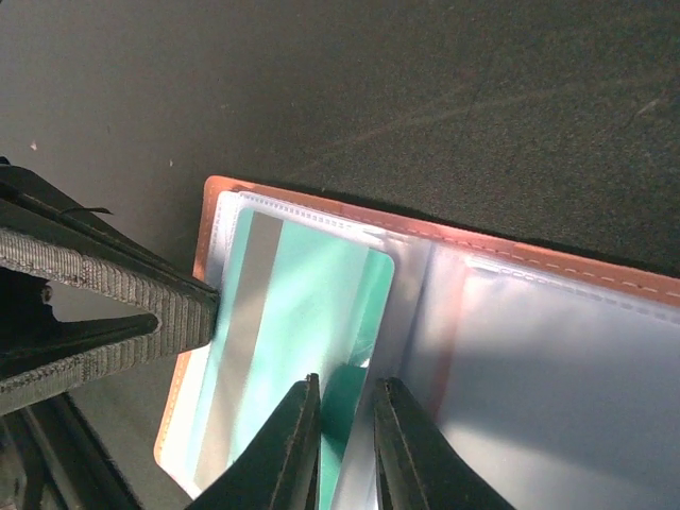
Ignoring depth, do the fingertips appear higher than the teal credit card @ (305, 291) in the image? no
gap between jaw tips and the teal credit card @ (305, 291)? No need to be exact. 0.03 meters
